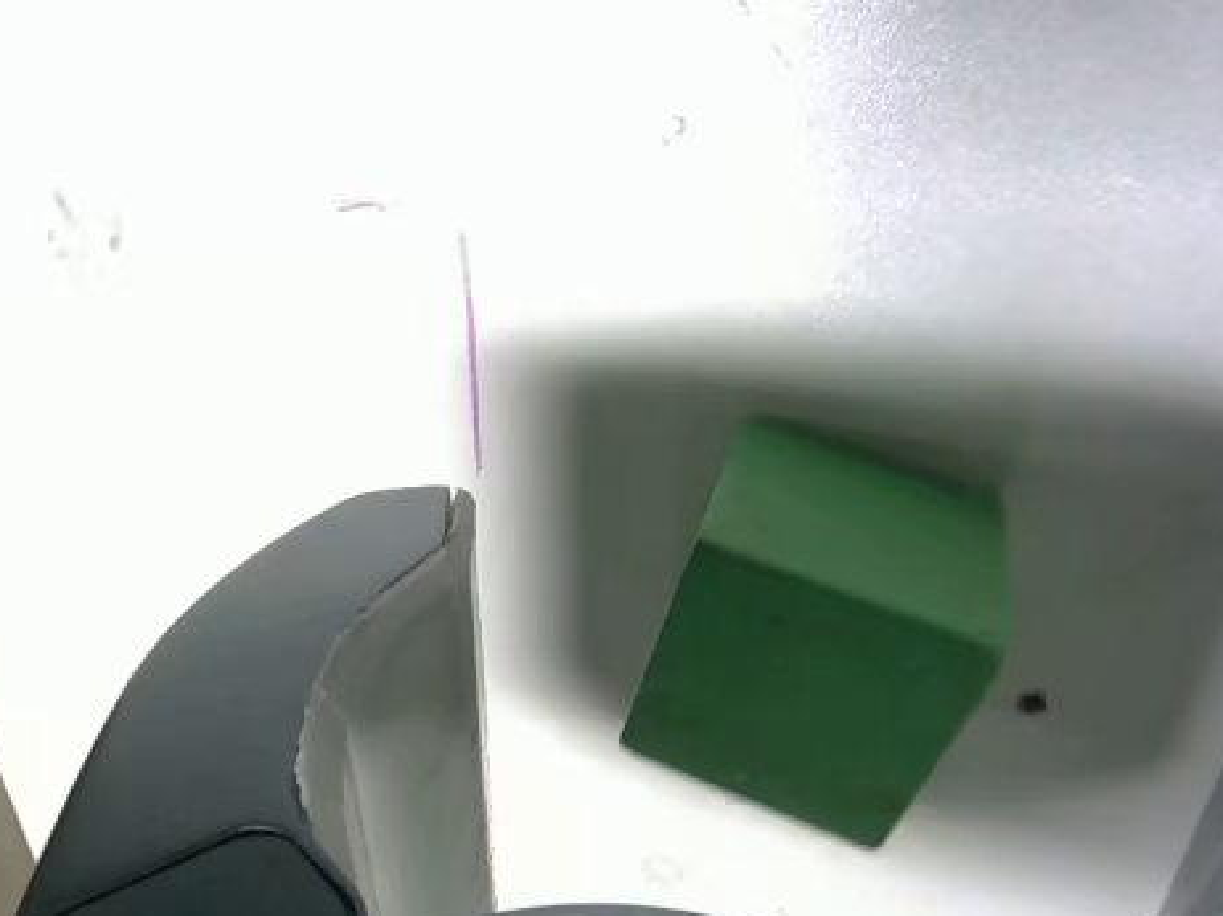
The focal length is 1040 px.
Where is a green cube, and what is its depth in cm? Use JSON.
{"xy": [837, 626], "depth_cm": 13.2}
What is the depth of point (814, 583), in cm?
13.0
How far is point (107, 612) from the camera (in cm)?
25.1
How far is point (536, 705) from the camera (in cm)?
21.3
